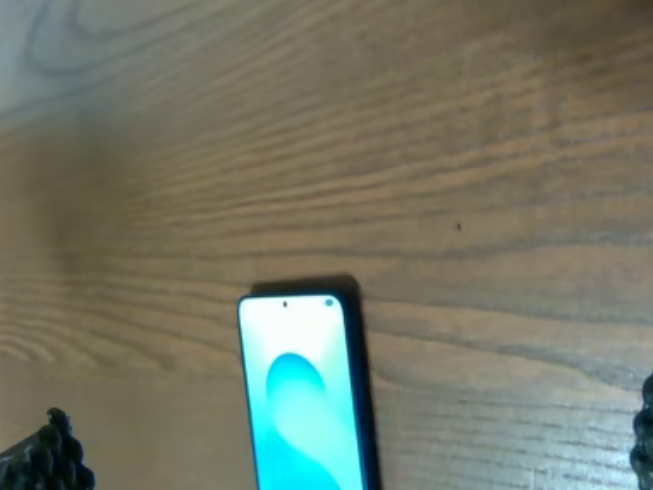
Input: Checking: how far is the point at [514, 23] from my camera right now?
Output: 0.187 m
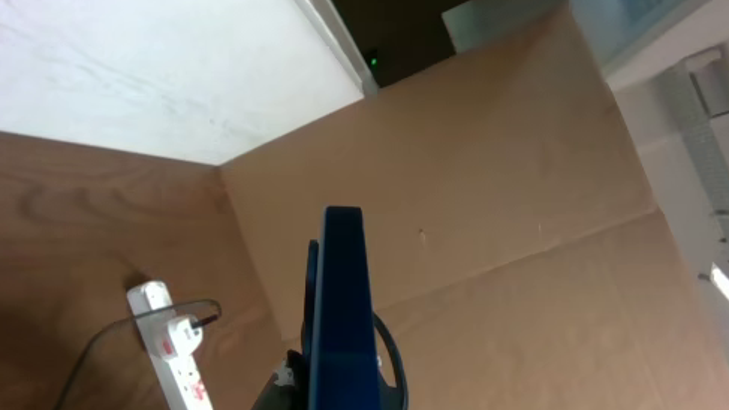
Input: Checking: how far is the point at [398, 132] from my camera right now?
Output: 0.971 m
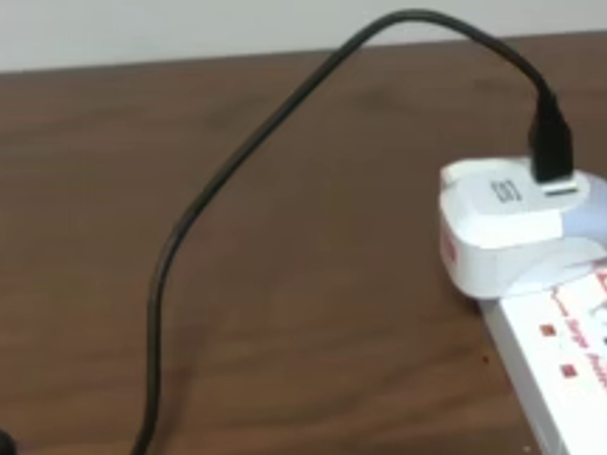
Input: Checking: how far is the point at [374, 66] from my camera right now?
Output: 0.594 m
